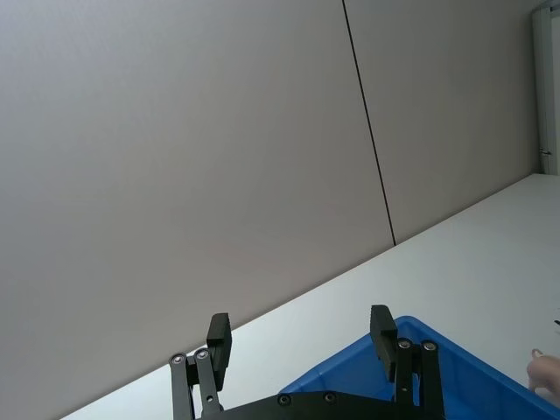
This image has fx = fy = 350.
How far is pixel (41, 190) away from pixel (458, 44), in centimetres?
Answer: 74.7
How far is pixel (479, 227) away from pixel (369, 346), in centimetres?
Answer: 41.5
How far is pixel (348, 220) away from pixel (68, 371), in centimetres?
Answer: 49.9
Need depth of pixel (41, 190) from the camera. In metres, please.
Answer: 0.441
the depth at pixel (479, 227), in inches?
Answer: 25.7
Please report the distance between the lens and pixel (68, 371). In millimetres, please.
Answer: 490
